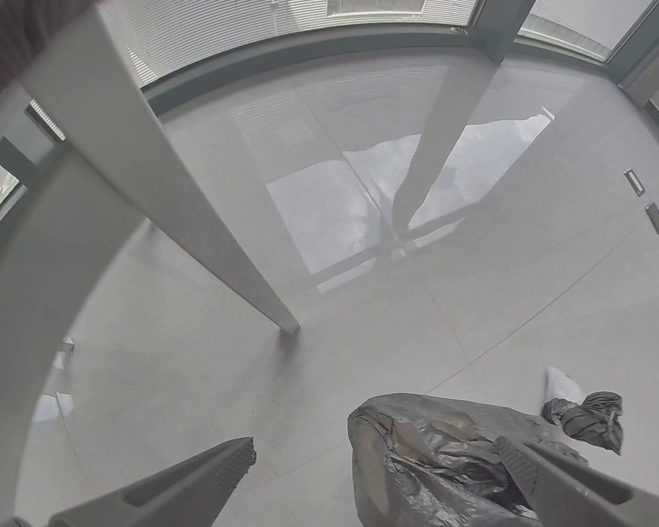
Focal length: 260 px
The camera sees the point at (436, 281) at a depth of 0.45m.
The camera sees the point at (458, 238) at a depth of 0.49m.
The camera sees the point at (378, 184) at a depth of 0.53m.
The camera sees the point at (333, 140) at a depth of 0.57m.
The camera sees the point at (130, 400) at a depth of 0.37m.
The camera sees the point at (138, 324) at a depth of 0.42m.
